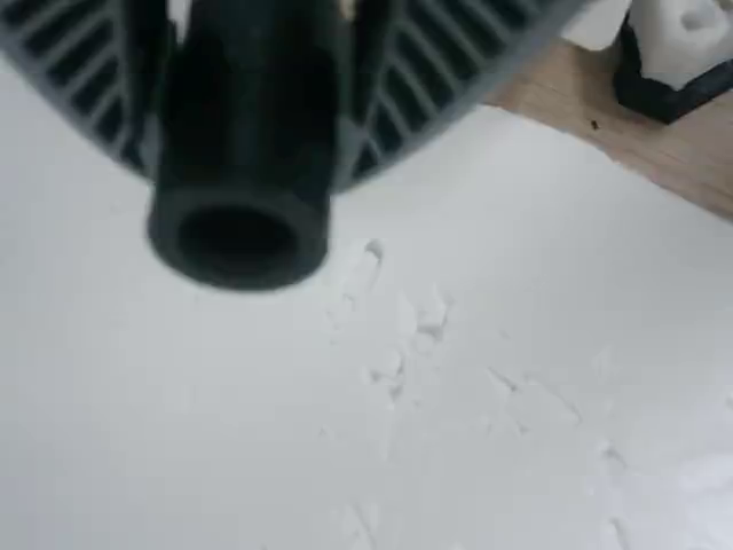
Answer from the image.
- Which has the larger depth value, the spot at column 18, row 324 or the spot at column 659, row 79? Answer in a sentence.
- In terms of distance to the camera, between the spot at column 18, row 324 and the spot at column 659, row 79 the larger belongs to the spot at column 18, row 324.
- So how far away from us is the spot at column 196, row 304 in this picture? Answer in a sentence.
- The spot at column 196, row 304 sits 8.4 in from the camera.
- What's the depth of the spot at column 365, row 254 in this frame? Answer in a sentence.
- From where the picture was taken, the spot at column 365, row 254 is about 8.2 in away.
- How far is the spot at column 369, row 249 from where the picture was taken? Answer in a sentence.
- The spot at column 369, row 249 sits 8.2 in from the camera.
- I'd like the distance from the camera to the spot at column 57, row 277. Answer in a sentence.
- The camera sees the spot at column 57, row 277 at a depth of 8.2 in.
